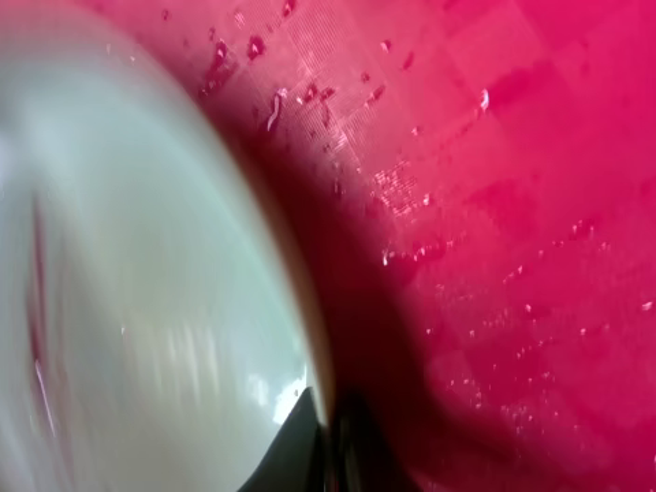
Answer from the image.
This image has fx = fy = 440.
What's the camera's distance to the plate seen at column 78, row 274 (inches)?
5.2 in

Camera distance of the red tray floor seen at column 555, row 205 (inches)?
2.9 in

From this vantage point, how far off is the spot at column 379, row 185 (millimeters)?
88 mm

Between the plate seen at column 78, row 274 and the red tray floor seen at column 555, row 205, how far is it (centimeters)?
12.8 cm

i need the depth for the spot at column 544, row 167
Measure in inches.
2.9 in

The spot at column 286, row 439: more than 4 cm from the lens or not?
yes

